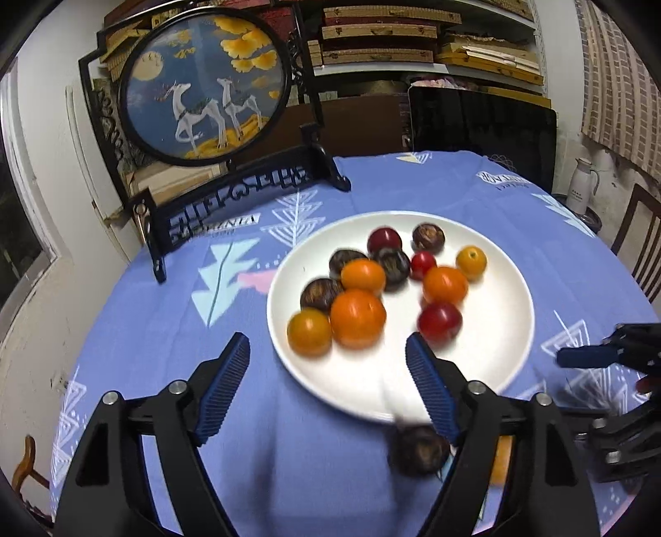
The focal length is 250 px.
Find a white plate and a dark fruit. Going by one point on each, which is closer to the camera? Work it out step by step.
White plate: at (370, 383), depth ≈ 18.6 cm
Dark fruit: at (384, 237), depth ≈ 27.0 cm
Depths: 18.6 < 27.0
Answer: white plate
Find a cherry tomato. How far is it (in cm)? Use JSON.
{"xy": [439, 321], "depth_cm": 18.1}
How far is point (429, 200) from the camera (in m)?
0.41
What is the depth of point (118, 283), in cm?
35.9
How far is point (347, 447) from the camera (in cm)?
15.4
